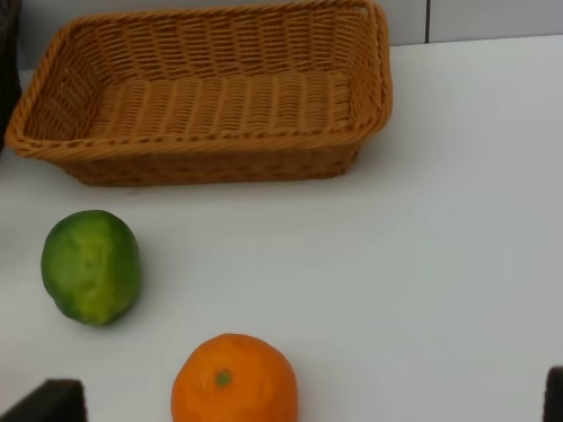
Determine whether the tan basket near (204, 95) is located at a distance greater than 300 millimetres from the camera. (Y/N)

Y

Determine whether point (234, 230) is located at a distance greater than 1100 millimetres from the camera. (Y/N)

N

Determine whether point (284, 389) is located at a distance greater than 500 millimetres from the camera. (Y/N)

N

